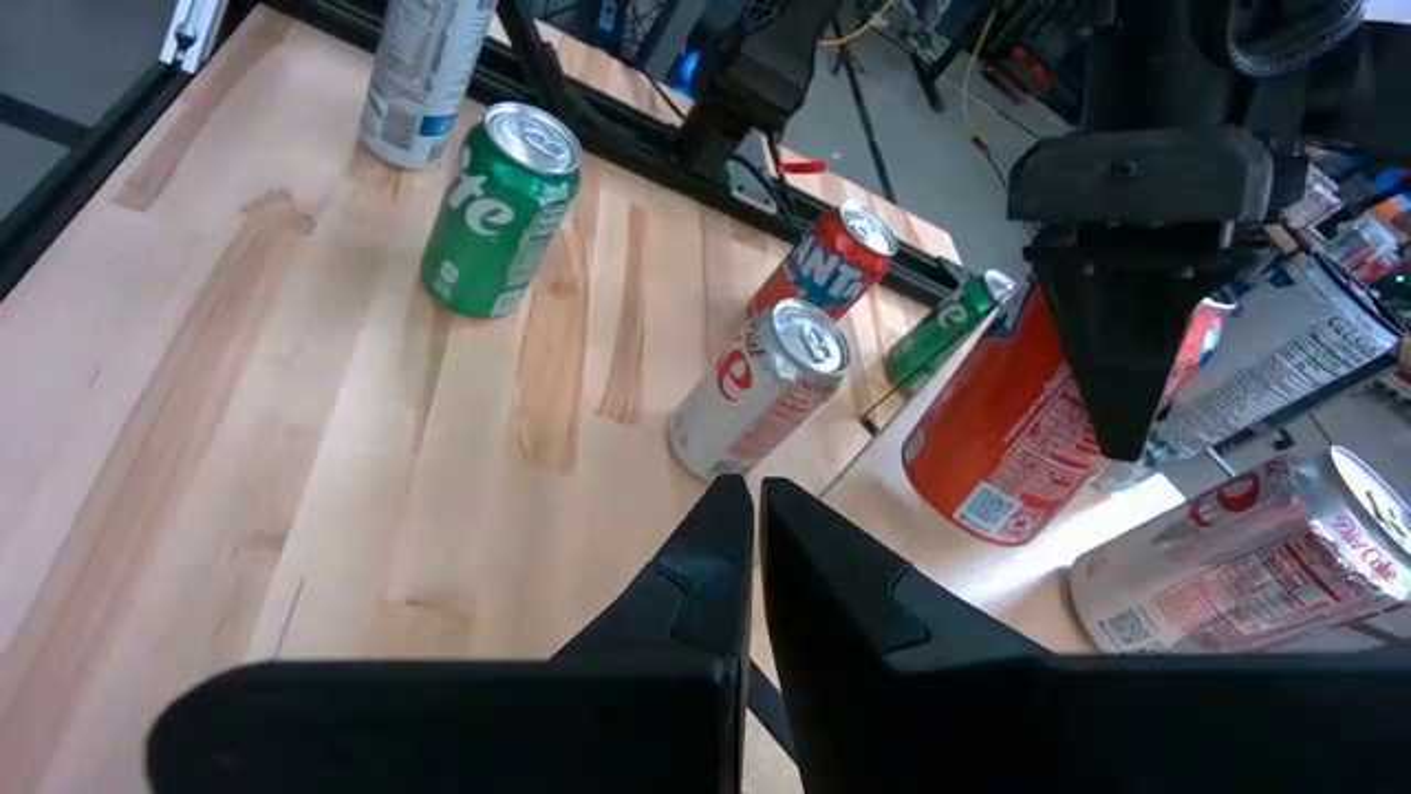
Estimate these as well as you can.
Q1. A person stands opposite the camera, facing it. Is 'reach right from the silver can located at x=777, y=376' the right advice for getting the green can located at x=516, y=179?
A1. Yes

Q2. Would the green can located at x=516, y=179 have to shift right in the image to move horizontally toward the silver can located at x=777, y=376?
A2. Yes

